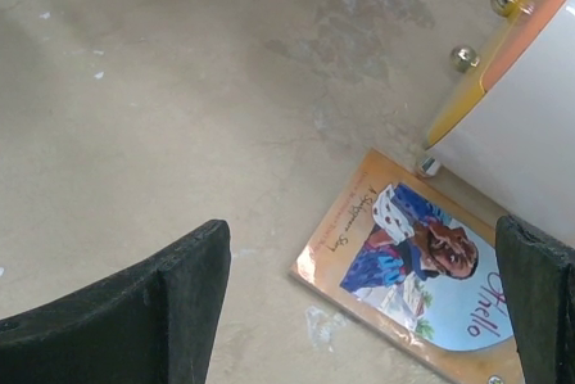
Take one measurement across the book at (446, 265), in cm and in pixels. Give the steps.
Actual size ≈ 12.9 cm
Edges: (394, 344), (478, 219)
Apparent size = √((478 - 394)² + (344 - 219)²) = 151 px
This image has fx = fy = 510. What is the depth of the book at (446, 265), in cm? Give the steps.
Depth = focal length × actual size / apparent size = 510 × 12.9 / 151 = 43.6 cm
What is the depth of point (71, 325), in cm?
7.5
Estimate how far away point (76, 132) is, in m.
0.39
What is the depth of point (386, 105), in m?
0.46
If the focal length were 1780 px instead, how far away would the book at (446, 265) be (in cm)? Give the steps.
Depth = focal length × actual size / apparent size = 1780 × 12.9 / 151 = 152.1 cm
